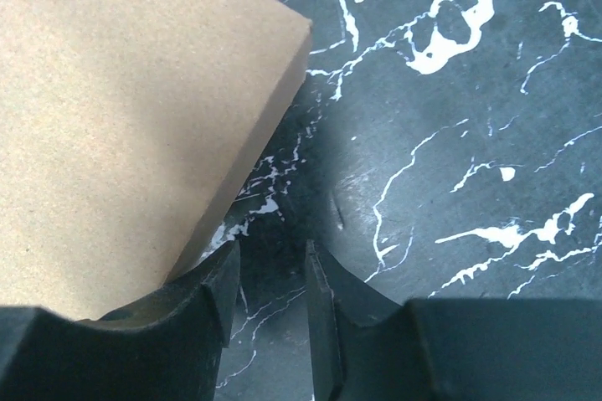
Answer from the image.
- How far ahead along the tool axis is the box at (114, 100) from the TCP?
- 0.019 m ahead.
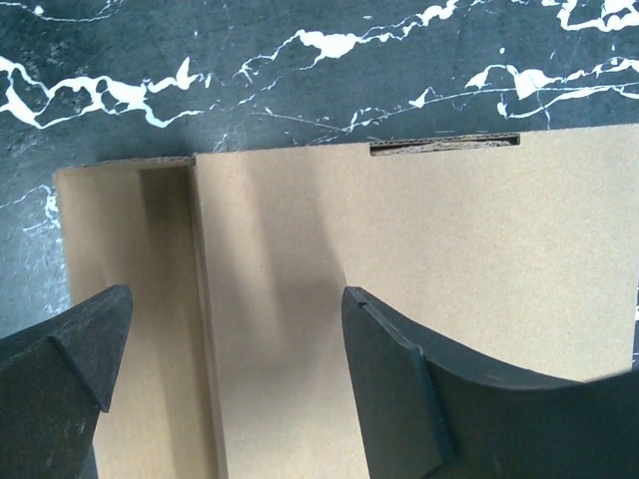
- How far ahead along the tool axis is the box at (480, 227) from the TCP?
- 0.025 m ahead.
